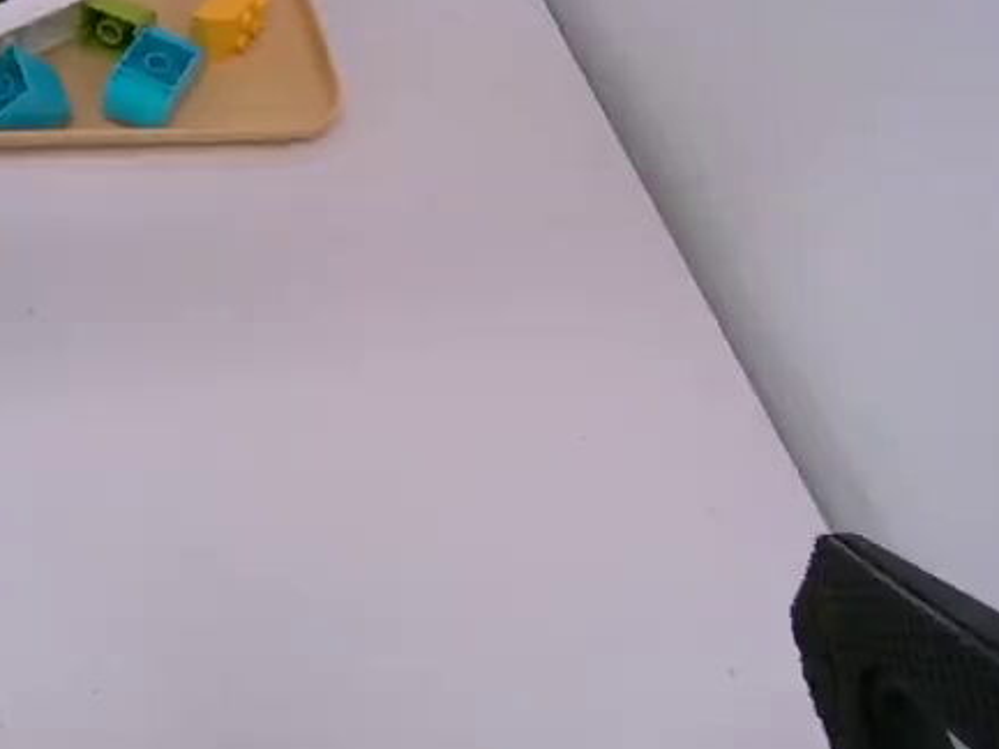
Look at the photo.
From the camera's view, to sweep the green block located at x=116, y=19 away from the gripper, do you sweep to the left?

Yes.

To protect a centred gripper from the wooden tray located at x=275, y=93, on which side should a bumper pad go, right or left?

Left.

